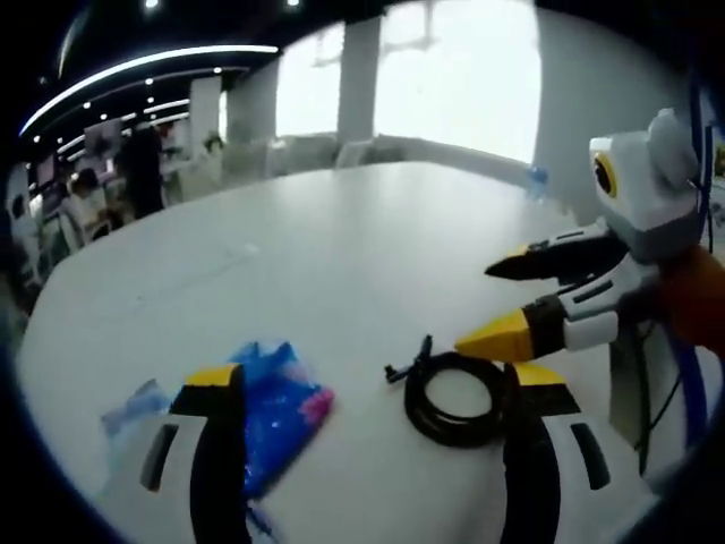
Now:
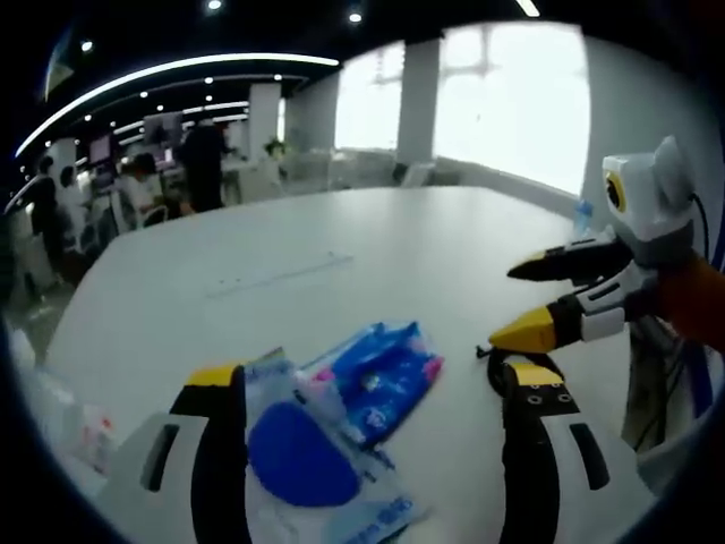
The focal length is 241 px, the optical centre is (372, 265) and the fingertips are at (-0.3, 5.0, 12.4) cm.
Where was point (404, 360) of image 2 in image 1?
[281, 394]
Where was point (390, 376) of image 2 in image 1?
[263, 415]
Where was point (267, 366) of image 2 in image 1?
[139, 402]
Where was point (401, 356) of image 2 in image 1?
[278, 388]
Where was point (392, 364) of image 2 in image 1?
[266, 398]
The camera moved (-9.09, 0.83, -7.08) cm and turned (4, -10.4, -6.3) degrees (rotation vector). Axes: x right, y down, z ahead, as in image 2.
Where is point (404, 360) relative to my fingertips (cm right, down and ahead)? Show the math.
Same point in image 1: (281, 394)
Lens distortion: too large to triangulate
Estimated depth ≈ 23.9 cm
Right of the camera ≈ 3.5 cm
Down from the camera ≈ 10.1 cm
Offset = (right, down, depth) - fingertips = (3.5, 10.1, 23.9) - (-0.3, 5.0, 12.4) = (3.8, 5.1, 11.5) cm
If I closed now, would that point be between the fingertips? no
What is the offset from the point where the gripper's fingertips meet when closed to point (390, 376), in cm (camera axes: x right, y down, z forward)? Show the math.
Same point in image 1: (263, 415)
Lens distortion: too large to triangulate
Estimated depth ≈ 21.7 cm
Right of the camera ≈ 1.8 cm
Down from the camera ≈ 10.8 cm
Offset = (right, down, depth) - fingertips = (1.8, 10.8, 21.7) - (-0.3, 5.0, 12.4) = (2.1, 5.8, 9.3) cm
If I closed now, would that point be between the fingertips? no
